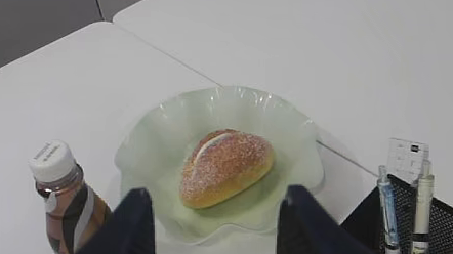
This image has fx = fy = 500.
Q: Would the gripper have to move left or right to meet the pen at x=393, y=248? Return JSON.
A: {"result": "right"}
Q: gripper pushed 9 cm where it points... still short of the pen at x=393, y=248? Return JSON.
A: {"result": true}
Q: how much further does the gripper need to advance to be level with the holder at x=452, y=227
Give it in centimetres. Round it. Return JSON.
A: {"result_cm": 21}
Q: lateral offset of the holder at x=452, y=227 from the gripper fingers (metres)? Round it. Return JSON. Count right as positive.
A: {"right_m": 0.19}
